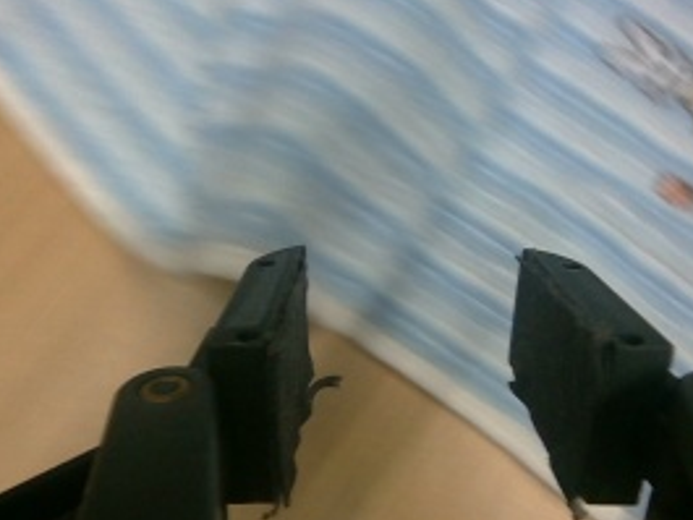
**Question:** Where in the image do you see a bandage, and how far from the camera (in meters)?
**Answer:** I can't see the bandage here.

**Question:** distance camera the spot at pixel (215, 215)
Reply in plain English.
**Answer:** Maybe 0.193 m.

